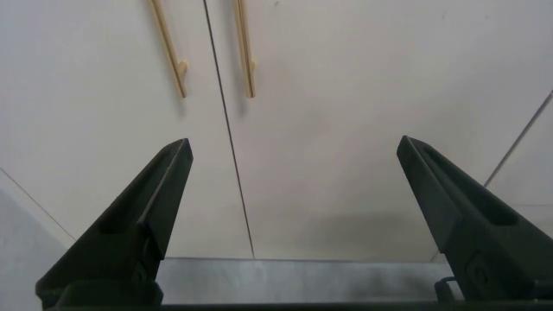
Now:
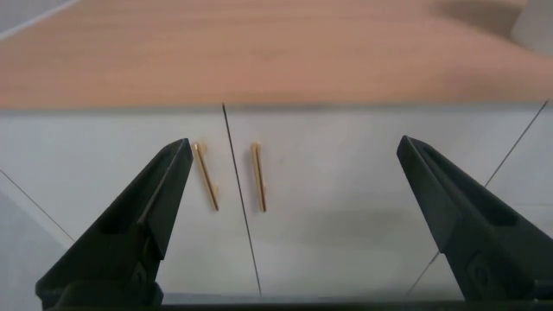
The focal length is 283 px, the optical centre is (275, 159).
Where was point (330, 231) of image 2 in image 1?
[346, 155]
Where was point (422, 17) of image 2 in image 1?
out of view
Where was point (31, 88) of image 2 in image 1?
out of view
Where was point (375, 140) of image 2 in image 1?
out of view
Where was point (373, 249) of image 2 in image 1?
[403, 190]
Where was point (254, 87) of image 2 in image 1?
out of view
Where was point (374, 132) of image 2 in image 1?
out of view
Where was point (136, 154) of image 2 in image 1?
out of view
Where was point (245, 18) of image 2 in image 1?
out of view
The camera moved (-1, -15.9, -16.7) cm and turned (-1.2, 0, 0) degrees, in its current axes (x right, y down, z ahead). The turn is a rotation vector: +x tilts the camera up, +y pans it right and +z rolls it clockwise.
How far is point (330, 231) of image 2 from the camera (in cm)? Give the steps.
Match in image 1: (346, 155)
Lens distortion: small
Without the rotation = (346, 155) rotated by (1.2, 0, 0) degrees = (346, 149)
Disparity in y = 149 - 231 = -82 px
Pixels from centre = 149 - 159 = -10 px
Depth = (focal length · move down - pixels from centre · move ahead) / disparity = (283 · (-15.9) - (-10) · (-16.7)) / (-82) = (-4499.7 - 167) / (-82) = -4666.7 / (-82) = 56.9 cm
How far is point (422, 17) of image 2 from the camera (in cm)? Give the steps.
Match in image 1: out of view, so can't triangulate
Estimated depth ≈ 50.5 cm
